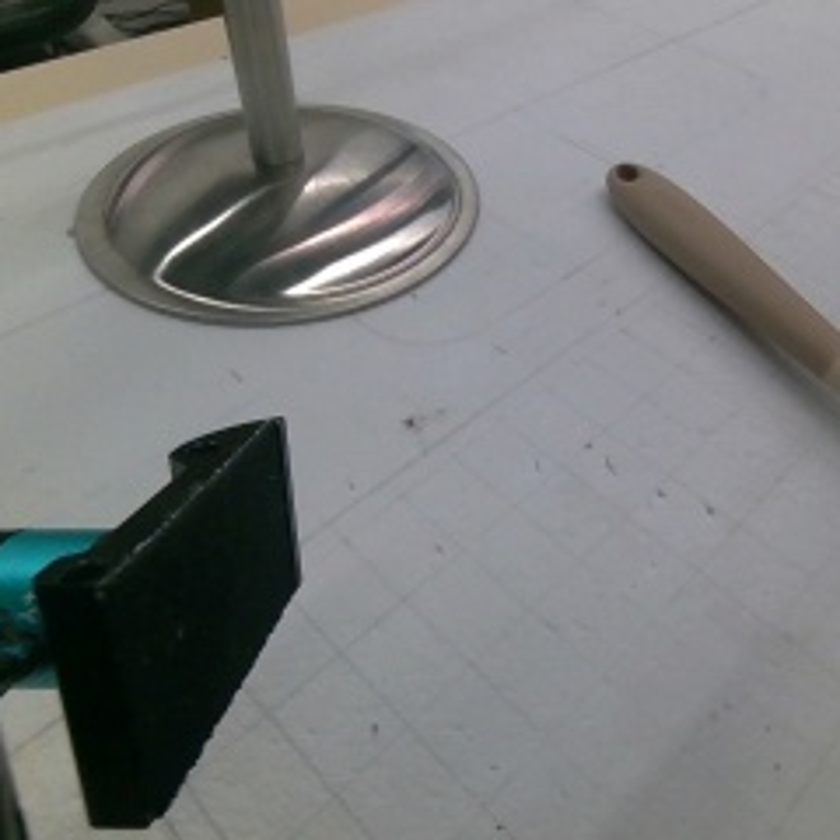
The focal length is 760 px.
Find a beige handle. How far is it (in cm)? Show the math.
Location: (768, 316)
Edges: (754, 339), (796, 291)
Apparent size = √((796 - 754)² + (339 - 291)²) = 64 px
Actual size ≈ 2.0 cm
Distance = focal length × actual size / apparent size = 760 × 2.0 / 64 = 23.8 cm
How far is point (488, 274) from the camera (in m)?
0.274
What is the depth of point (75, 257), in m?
0.264
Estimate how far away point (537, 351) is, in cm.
24.8
